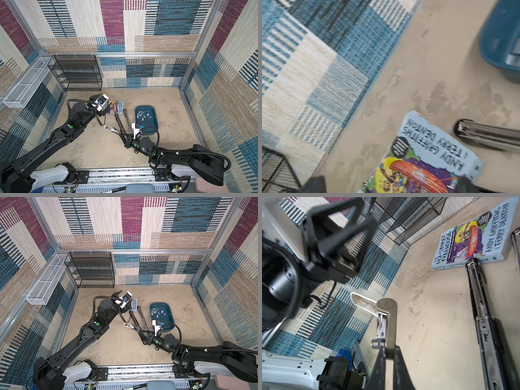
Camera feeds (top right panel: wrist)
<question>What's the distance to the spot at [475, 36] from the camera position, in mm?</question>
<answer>~447 millimetres.</answer>
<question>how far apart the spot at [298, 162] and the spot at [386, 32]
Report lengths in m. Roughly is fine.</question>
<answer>~0.36 metres.</answer>
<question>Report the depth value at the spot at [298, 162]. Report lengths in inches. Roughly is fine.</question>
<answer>~22 inches.</answer>
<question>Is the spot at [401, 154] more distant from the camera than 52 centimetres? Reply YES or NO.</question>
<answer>NO.</answer>
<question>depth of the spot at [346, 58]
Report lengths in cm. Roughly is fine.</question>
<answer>~57 centimetres.</answer>
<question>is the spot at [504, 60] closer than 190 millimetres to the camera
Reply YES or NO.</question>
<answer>NO.</answer>
